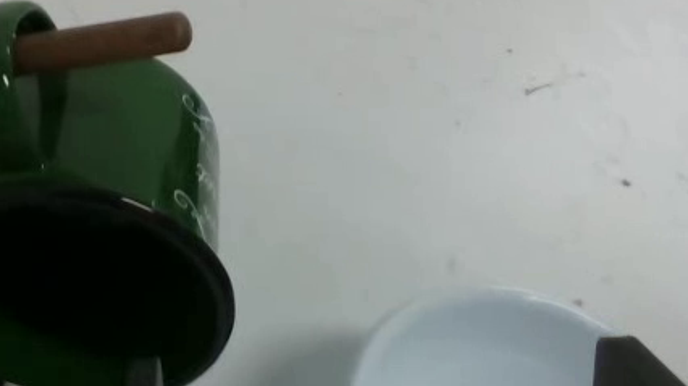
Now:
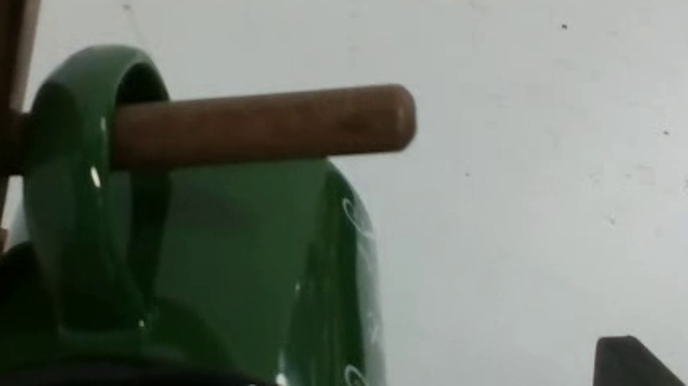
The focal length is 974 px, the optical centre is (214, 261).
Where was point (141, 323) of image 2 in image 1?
[42, 166]
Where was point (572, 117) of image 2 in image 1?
[429, 43]
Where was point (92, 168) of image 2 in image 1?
[3, 74]
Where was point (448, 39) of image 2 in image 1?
out of view
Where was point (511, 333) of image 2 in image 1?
[370, 213]
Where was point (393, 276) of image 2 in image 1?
[276, 176]
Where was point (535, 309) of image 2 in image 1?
[391, 195]
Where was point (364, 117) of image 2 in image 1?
[157, 32]
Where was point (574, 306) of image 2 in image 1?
[423, 191]
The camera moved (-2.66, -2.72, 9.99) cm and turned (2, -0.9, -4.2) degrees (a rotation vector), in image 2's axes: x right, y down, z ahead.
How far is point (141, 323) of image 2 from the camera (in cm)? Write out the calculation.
Same point in image 1: (42, 166)
Lens distortion: small
Without the rotation = (42, 166) rotated by (-2, 0.9, 4.2) degrees = (64, 189)
Shift in y = 189 - 323 = -134 px
Pixels from centre = 189 - 261 = -72 px
Depth = (focal length * move down - pixels from centre * move ahead) / shift = (974 * (-2.72) - (-72) * 9.99) / (-134) = (-2649.28 - (-719.28)) / (-134) = -1930 / (-134) = 14.4 cm
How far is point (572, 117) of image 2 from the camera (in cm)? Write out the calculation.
Same point in image 1: (429, 43)
Lens distortion: small
Without the rotation = (429, 43) rotated by (-2, 0.9, 4.2) degrees = (458, 94)
Shift in x = 458 - 572 = -114 px
Pixels from centre = 458 - 214 = 244 px
Depth = (focal length * move right - pixels from centre * move ahead) / shift = (974 * (-2.66) - 244 * 9.99) / (-114) = (-2590.84 - 2437.56) / (-114) = -5028.4 / (-114) = 44.1 cm
